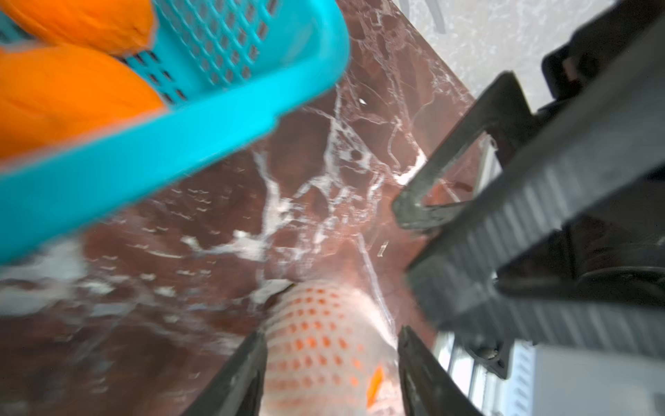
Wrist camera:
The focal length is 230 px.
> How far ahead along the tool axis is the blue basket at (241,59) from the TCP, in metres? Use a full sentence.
Ignoring sideways offset, the blue basket at (241,59) is ahead of the fingertips along the gripper's pointing direction by 0.103 m.
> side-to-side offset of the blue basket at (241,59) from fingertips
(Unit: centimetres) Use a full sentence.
The horizontal offset in the image from the tool tip to the blue basket at (241,59) is 5.5 cm to the left.
